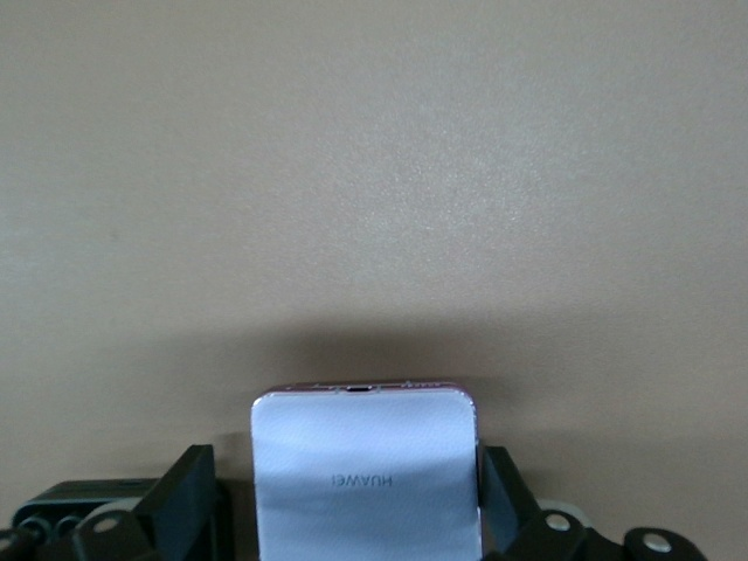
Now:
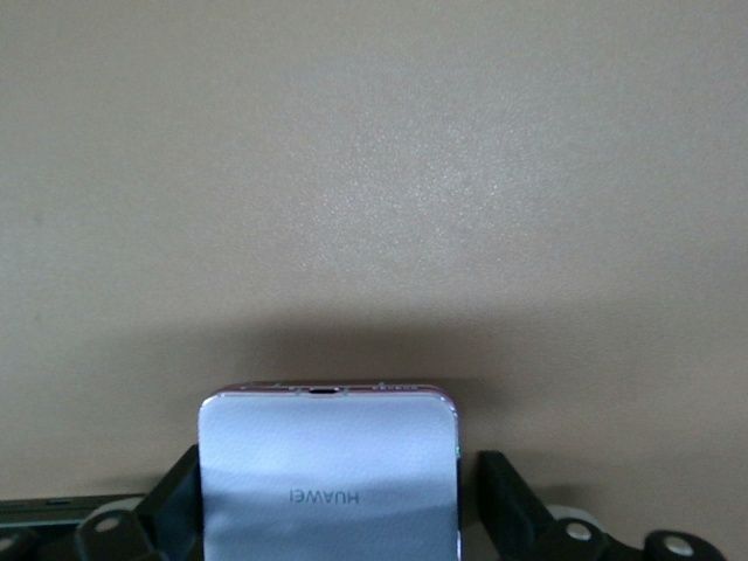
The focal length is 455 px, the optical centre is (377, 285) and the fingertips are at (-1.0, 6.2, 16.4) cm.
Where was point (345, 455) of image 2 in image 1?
[379, 444]
